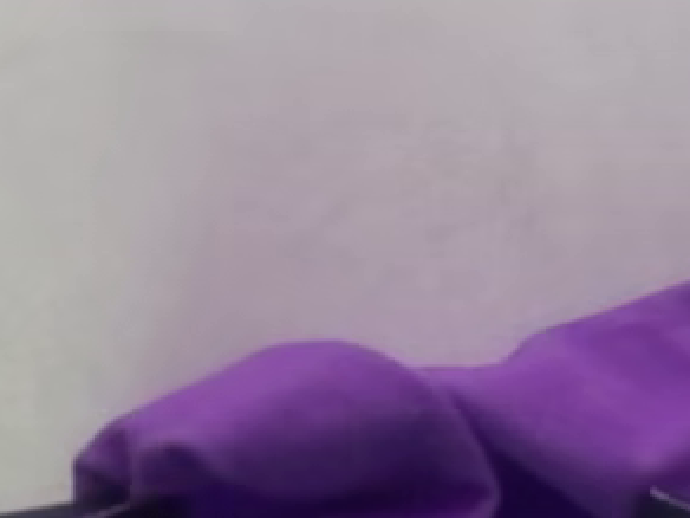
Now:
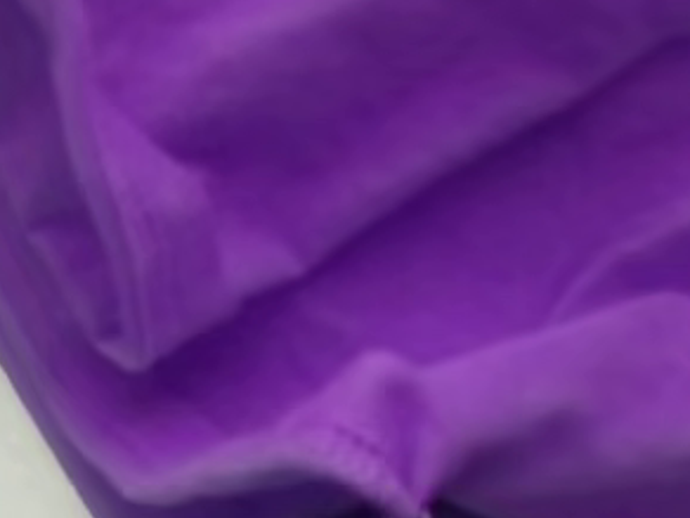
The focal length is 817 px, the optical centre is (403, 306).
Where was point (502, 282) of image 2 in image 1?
out of view
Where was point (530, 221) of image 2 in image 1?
out of view
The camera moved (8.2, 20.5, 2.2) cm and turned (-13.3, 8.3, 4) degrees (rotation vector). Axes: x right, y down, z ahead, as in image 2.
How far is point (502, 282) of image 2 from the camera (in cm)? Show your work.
Same point in image 1: out of view, so can't triangulate
Estimated depth ≈ 17.8 cm
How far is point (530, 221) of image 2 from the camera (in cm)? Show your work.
Same point in image 1: out of view, so can't triangulate
Estimated depth ≈ 18.0 cm
